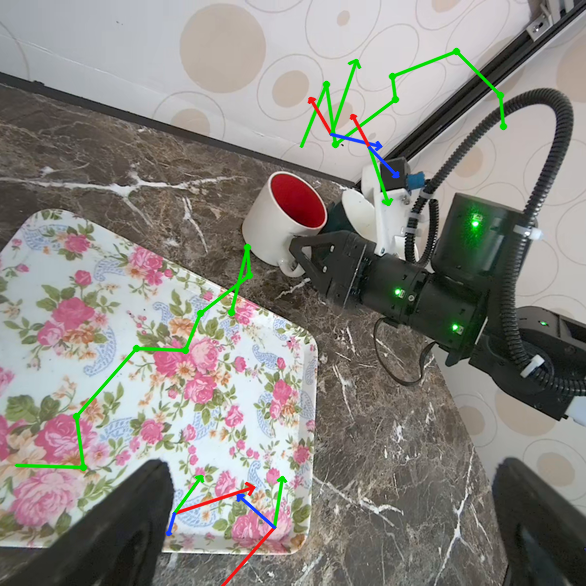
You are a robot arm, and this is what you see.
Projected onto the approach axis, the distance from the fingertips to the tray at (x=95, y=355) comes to 15.1 cm.
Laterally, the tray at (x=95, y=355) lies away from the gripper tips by 18.3 cm left.
